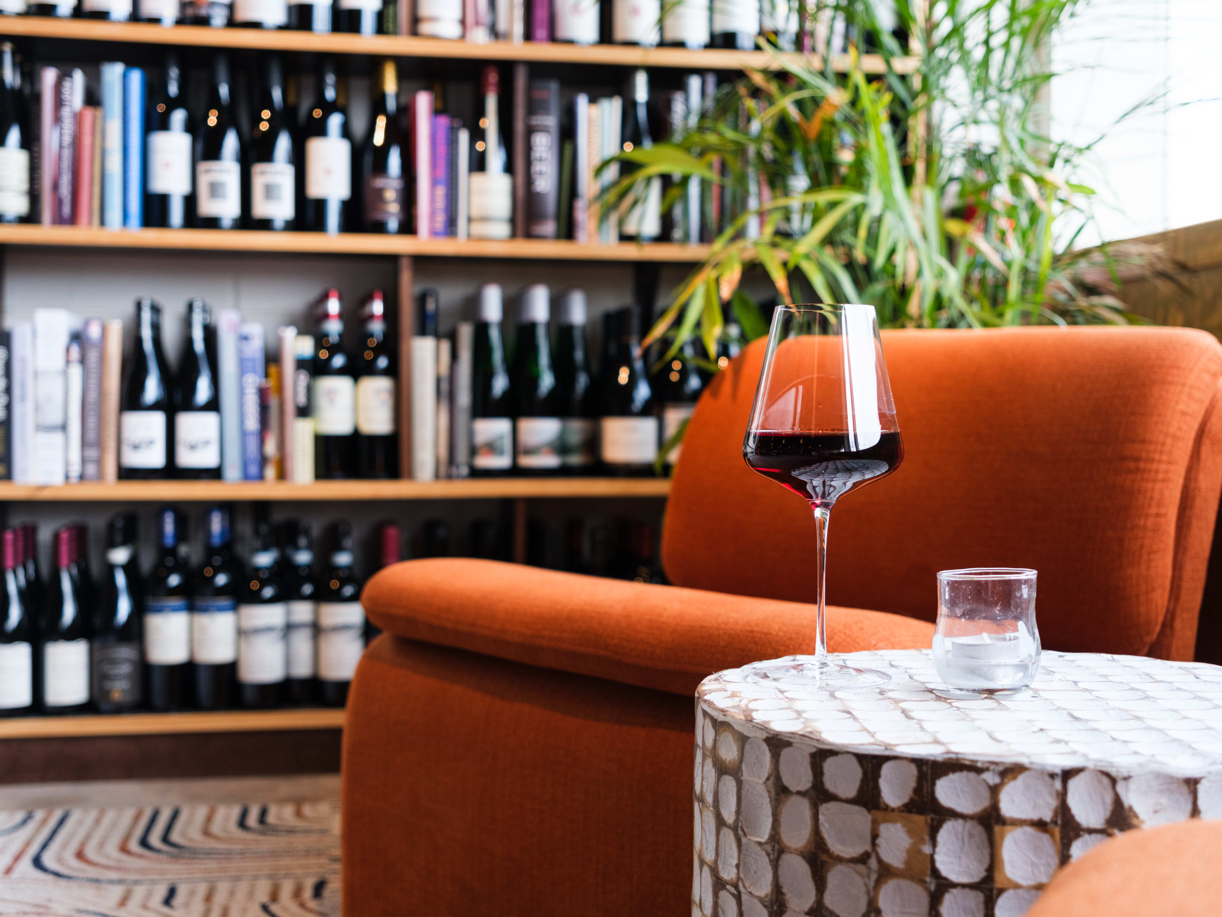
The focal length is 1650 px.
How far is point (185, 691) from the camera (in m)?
2.467
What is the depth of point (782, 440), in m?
1.393
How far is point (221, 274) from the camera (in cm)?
258.3
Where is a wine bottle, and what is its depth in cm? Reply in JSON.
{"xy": [215, 616], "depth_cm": 242.8}
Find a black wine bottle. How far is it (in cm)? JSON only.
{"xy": [117, 622], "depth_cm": 246.1}
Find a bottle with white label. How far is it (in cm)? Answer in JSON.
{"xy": [168, 616], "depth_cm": 241.4}
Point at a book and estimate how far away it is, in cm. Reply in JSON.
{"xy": [229, 393], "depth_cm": 243.2}
